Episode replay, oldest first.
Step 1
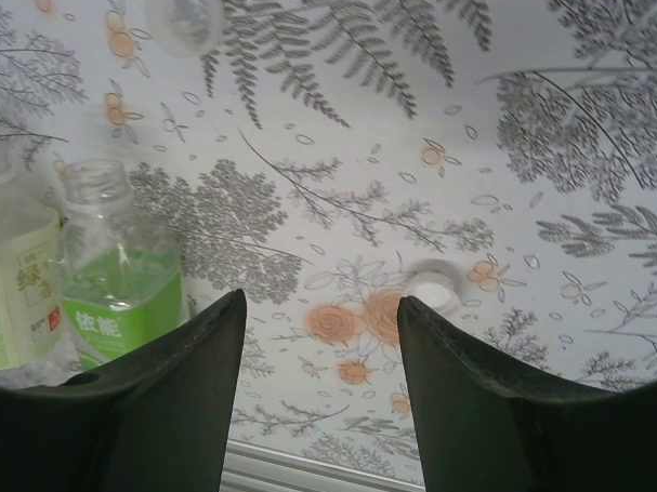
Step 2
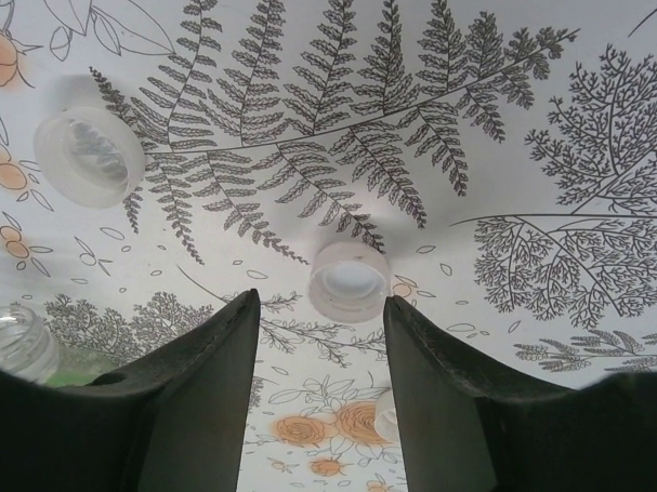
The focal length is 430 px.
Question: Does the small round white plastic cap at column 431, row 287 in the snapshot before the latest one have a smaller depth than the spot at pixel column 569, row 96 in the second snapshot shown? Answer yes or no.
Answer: no

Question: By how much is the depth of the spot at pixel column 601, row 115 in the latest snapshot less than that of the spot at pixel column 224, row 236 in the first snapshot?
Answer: 4.7 in

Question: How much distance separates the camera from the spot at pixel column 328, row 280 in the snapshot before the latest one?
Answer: ~9.4 in

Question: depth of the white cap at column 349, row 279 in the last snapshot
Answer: ~6.5 in

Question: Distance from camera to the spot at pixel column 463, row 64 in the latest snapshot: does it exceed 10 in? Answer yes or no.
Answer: no

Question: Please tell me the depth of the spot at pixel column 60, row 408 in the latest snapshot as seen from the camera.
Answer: ~1.7 in

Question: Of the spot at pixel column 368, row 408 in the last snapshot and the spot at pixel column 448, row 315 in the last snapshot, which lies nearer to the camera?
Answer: the spot at pixel column 448, row 315 in the last snapshot

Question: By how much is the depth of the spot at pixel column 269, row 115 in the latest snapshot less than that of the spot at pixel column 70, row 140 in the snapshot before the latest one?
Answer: 4.1 in

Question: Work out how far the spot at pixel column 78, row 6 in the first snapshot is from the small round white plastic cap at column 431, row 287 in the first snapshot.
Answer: ~8.5 in

